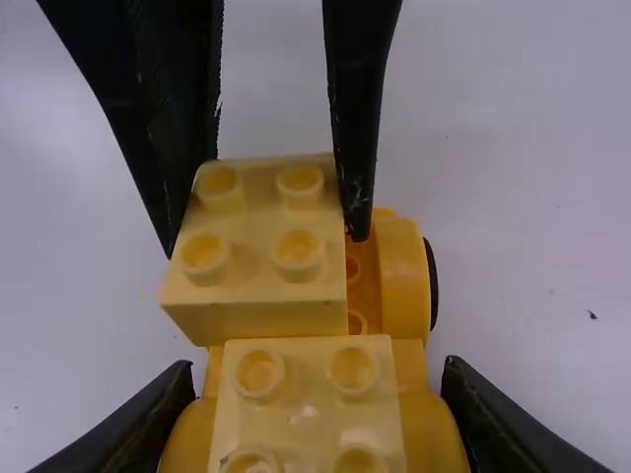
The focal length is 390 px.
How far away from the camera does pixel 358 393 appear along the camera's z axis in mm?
64

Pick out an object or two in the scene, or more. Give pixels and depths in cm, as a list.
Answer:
- pale yellow four-stud block (247, 260): 7.1 cm

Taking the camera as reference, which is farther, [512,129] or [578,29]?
[578,29]

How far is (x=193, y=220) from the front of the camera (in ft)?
0.253

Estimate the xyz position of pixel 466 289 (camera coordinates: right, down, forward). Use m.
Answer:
(0.046, 0.015, 0.118)

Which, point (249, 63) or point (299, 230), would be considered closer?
point (299, 230)

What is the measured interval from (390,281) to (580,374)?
2.41 inches

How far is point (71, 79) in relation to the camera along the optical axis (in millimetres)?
210

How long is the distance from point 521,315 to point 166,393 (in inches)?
3.81

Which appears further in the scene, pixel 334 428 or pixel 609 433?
pixel 609 433

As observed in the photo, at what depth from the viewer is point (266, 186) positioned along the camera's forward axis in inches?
3.11

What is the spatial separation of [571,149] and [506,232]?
5.2 cm

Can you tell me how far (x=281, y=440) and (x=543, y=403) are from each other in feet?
0.243

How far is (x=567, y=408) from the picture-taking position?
0.097 metres

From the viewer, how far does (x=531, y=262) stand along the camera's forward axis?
0.122 meters

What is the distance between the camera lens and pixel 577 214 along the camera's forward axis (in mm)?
131

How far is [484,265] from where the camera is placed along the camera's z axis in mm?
123

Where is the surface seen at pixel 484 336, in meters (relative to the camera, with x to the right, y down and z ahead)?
(0.048, 0.027, 0.109)
